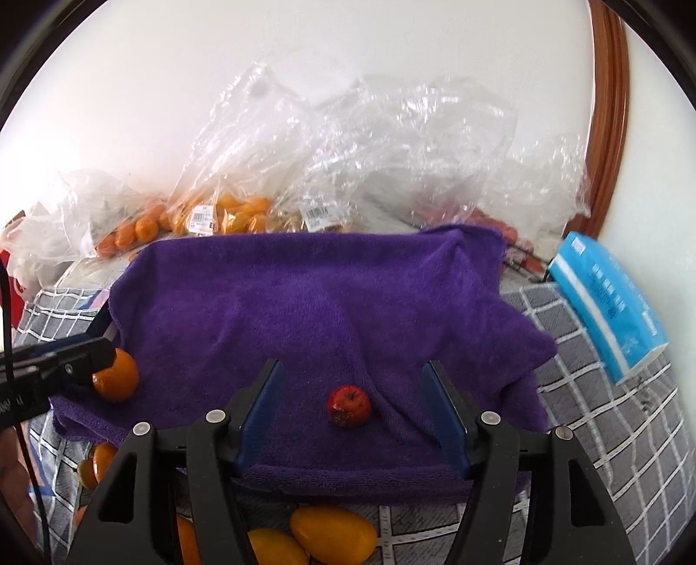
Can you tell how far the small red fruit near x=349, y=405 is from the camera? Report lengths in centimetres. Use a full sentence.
From the lens, the small red fruit near x=349, y=405 is about 13.4cm away.

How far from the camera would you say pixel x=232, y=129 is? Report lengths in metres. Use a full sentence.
Pixel x=232, y=129 is at a depth of 0.258m.

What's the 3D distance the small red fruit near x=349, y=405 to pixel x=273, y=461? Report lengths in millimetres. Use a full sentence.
The 3D distance between the small red fruit near x=349, y=405 and pixel x=273, y=461 comes to 54mm.

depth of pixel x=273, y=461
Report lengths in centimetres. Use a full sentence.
Looking through the camera, pixel x=273, y=461 is about 12.2cm away.

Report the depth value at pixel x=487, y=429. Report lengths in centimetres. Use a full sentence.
The depth of pixel x=487, y=429 is 6.6cm.

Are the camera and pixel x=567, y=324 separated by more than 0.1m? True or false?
true

